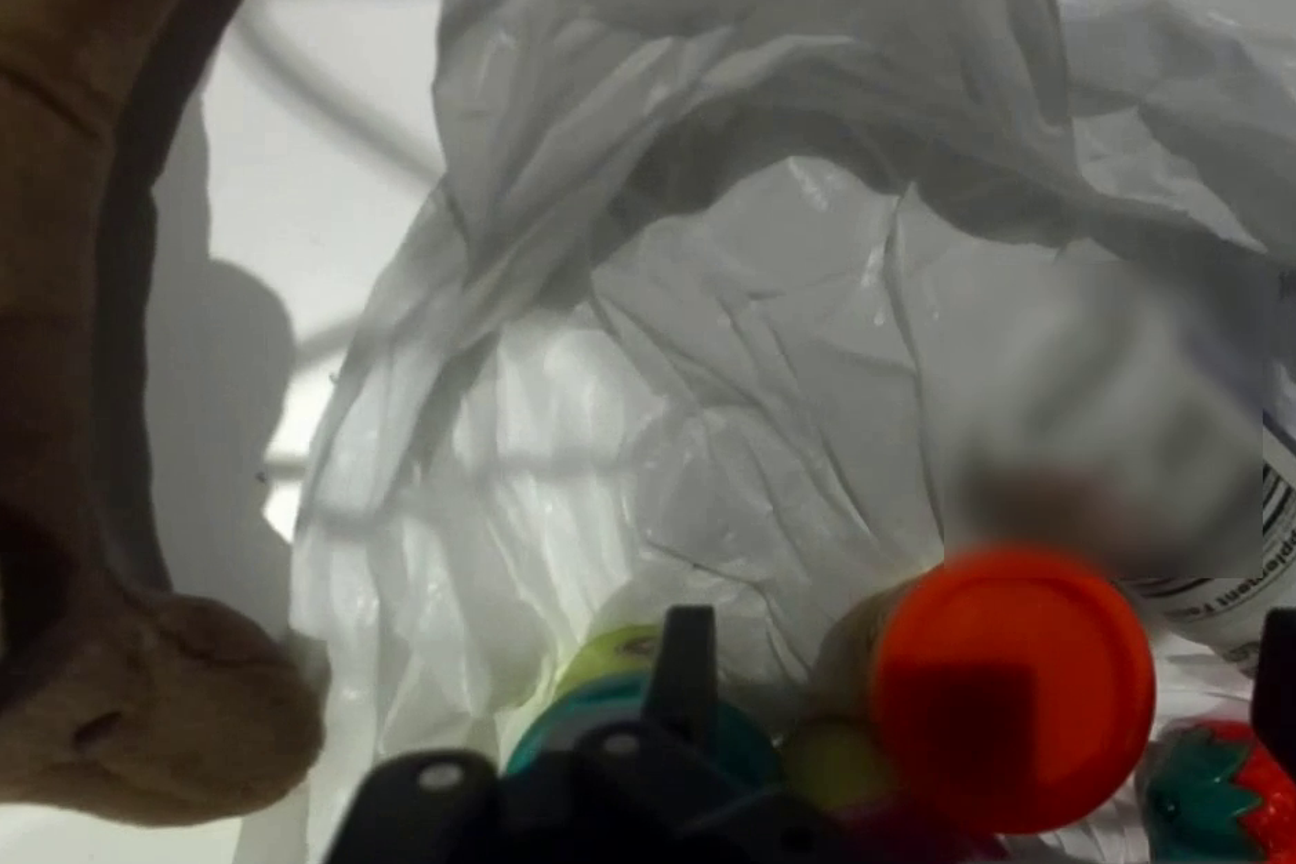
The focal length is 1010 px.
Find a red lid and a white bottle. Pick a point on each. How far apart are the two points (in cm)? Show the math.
Red lid: pixel (1012, 685), depth ≈ 17.5 cm
White bottle: pixel (1129, 446), depth ≈ 18.4 cm
Gap across the image ≈ 4.8 cm
Depth gap = 18.4 − 17.5 = 0.9 cm
Total distance = √(gap across the image² + depth gap²) = √(4.8² + 0.9²) = 4.9 cm
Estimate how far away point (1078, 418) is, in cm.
18.6
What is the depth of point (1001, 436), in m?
0.204
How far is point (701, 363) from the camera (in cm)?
21.0
